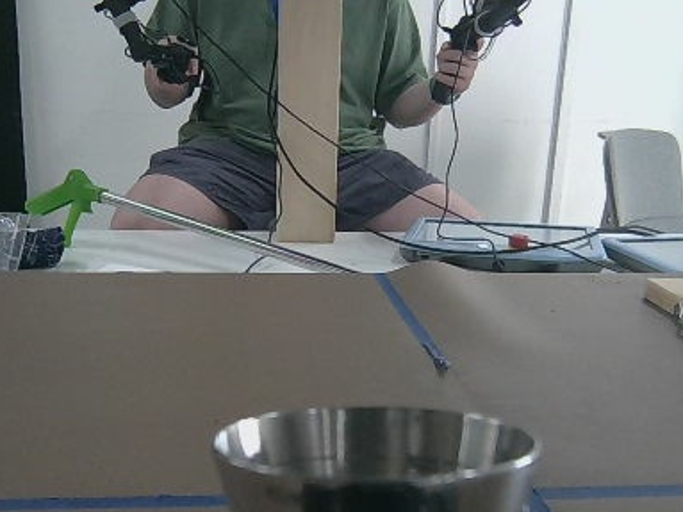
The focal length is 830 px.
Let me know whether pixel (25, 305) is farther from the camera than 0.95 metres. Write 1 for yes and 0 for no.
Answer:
0
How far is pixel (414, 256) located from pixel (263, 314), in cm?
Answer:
That's roughly 64.7 centimetres.
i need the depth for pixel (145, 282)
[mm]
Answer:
Estimated at 706 millimetres.
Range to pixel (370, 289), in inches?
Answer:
That's 28.0 inches.
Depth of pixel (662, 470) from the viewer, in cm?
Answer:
Close to 40.8 centimetres.
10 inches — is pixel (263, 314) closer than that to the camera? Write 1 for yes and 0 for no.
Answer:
0
